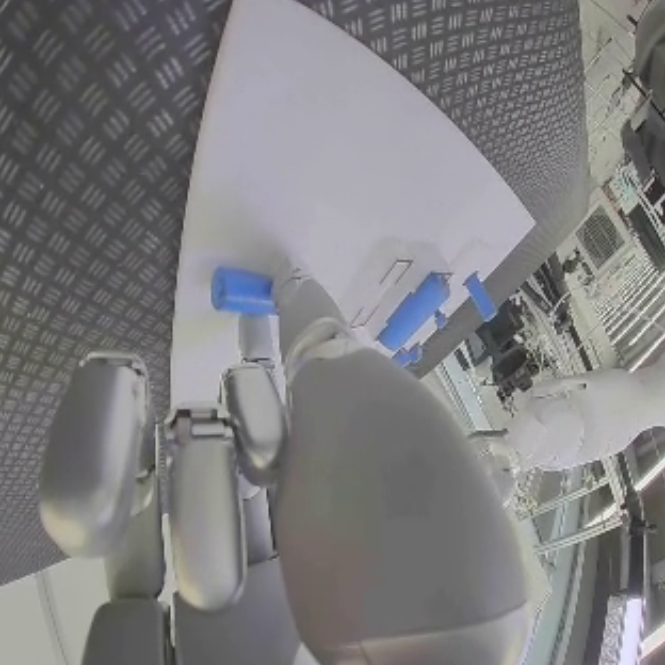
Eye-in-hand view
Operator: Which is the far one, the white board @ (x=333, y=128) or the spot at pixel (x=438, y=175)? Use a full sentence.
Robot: Comparing how far the white board @ (x=333, y=128) and the spot at pixel (x=438, y=175) are from the camera, the farther is the spot at pixel (x=438, y=175).
